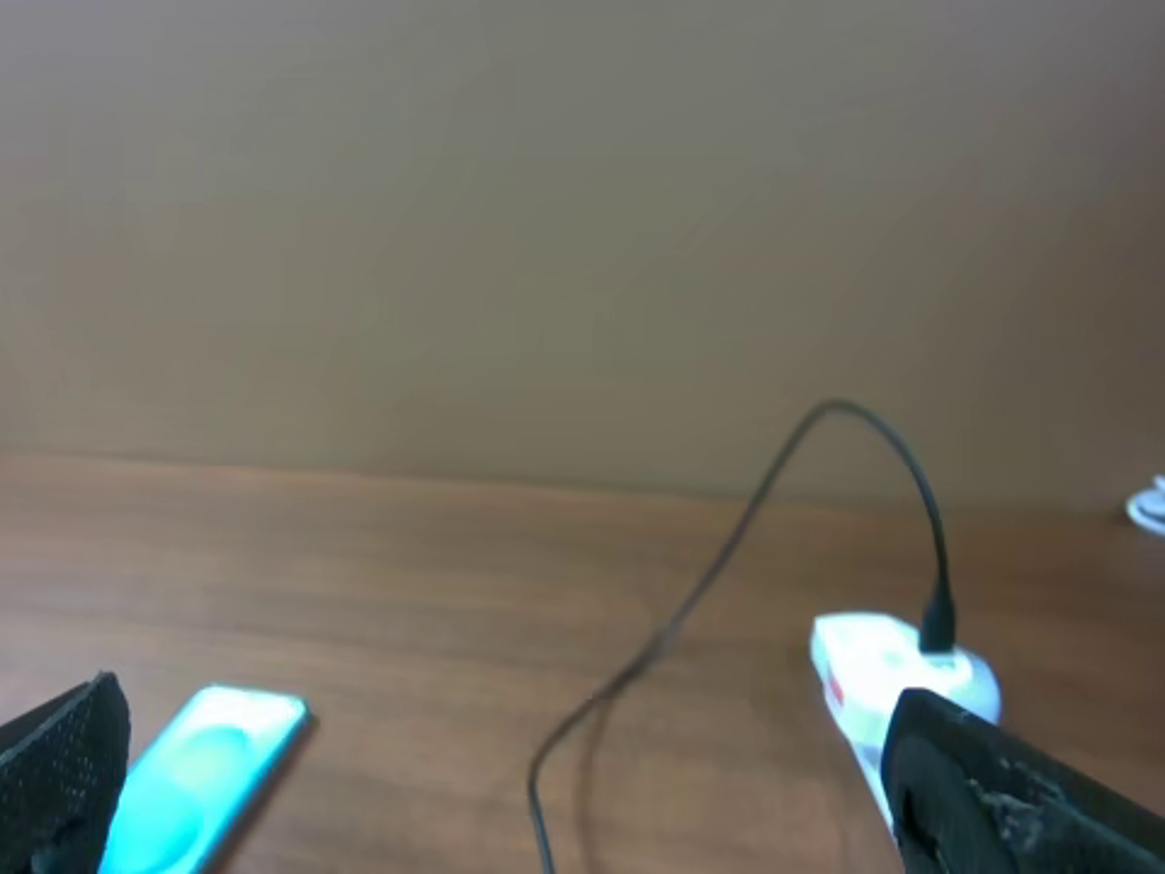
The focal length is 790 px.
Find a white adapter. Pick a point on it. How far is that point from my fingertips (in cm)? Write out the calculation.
Where the fingertips would meet: pixel (505, 723), depth ≈ 9.5 cm
White adapter: pixel (867, 656), depth ≈ 37.1 cm
Ahead = object depth − fingertip depth = 37.1 − 9.5 = 27.6 cm
Right of the fingertips ≈ 17.1 cm
Down from the fingertips ≈ 7.1 cm
Total distance = √(ahead² + right² + down²) = √(27.6² + 17.1² + 7.1²) = 33.2 cm
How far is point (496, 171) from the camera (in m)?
0.589
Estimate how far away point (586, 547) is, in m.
0.582
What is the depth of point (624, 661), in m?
0.463
